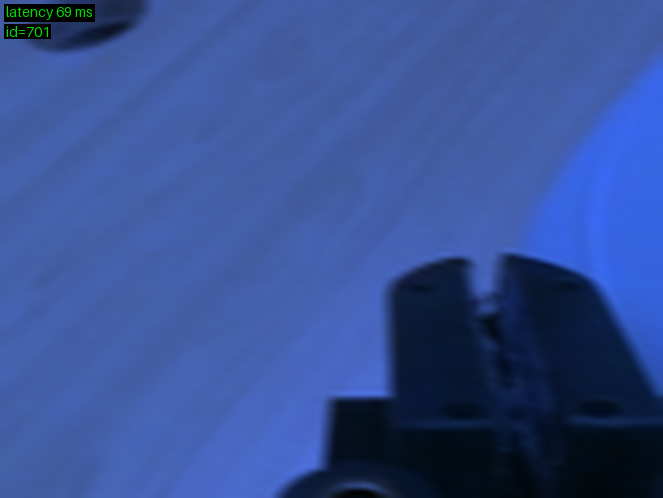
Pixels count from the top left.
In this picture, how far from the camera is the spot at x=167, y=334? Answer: 0.277 m
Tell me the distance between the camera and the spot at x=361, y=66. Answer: 0.360 m
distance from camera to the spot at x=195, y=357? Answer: 0.269 m
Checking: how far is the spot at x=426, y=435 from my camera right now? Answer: 0.081 m
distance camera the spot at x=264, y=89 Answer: 0.360 m
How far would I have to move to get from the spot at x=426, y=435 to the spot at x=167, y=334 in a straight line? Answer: 0.203 m
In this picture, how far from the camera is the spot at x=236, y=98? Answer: 0.358 m
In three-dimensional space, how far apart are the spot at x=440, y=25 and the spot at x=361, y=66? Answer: 0.036 m
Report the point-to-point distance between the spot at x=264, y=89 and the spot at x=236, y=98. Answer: 0.010 m
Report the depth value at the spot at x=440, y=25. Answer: 0.373 m
